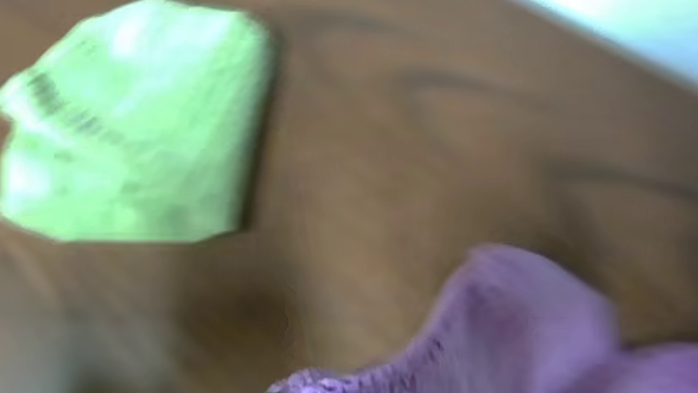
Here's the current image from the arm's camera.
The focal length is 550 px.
80 centimetres — is the spot at column 245, row 120 closer than that to the camera?
A. No
B. Yes
=> B
What's the camera's distance to the spot at column 265, row 31?
A. 26.3 centimetres
B. 38.9 centimetres
=> B
distance camera the spot at column 7, row 147
A. 54.9 centimetres
B. 35.6 centimetres
=> B
The spot at column 442, row 174 is how far from the spot at column 7, row 147?
A. 29.3 centimetres
B. 43.6 centimetres
C. 19.7 centimetres
=> A
From where this photo was taken, how far away is the spot at column 520, row 134?
A. 65.3 centimetres
B. 36.4 centimetres
C. 20.3 centimetres
=> B
